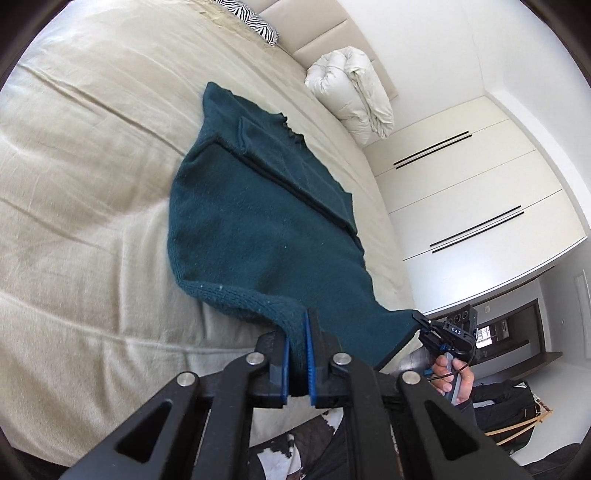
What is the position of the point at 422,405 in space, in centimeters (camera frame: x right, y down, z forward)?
(3.9, 4.7, 5.0)

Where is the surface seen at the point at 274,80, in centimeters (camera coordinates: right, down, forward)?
(-6.9, -55.1, 56.2)

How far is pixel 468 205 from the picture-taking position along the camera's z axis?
1.290 meters

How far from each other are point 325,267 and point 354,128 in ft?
3.882

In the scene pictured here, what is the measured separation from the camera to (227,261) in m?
0.200

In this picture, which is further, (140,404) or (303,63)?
(303,63)

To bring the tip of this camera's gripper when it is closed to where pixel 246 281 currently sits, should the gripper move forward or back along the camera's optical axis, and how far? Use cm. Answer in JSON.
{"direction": "forward", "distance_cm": 7.8}

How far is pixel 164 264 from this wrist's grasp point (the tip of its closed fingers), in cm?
10.3

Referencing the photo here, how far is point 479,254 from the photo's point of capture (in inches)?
46.45

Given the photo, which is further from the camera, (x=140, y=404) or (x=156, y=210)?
(x=156, y=210)

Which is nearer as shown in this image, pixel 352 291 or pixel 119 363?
pixel 119 363

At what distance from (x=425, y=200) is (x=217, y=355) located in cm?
182.4

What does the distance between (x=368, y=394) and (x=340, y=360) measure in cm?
1.9

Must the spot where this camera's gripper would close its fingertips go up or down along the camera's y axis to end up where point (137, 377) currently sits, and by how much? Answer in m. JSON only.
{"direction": "down", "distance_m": 0.044}

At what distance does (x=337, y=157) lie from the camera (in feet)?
2.362

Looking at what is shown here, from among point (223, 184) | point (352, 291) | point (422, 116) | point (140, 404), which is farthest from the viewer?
point (422, 116)

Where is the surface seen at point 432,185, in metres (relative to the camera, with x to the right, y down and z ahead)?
(1.096, -0.544, 1.520)

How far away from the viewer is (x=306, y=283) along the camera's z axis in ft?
0.939

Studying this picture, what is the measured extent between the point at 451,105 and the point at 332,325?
8.062 ft

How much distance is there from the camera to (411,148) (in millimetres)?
1709

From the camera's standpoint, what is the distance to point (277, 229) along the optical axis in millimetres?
276

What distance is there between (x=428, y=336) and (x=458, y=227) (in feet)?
4.505

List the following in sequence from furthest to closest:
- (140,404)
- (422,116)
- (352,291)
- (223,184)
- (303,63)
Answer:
(422,116)
(303,63)
(352,291)
(223,184)
(140,404)

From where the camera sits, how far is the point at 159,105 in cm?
17.5

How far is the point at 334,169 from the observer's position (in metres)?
0.621

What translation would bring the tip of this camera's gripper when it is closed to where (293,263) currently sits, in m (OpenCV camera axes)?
(-0.004, -0.023, 0.147)

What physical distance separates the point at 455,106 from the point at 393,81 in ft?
2.506
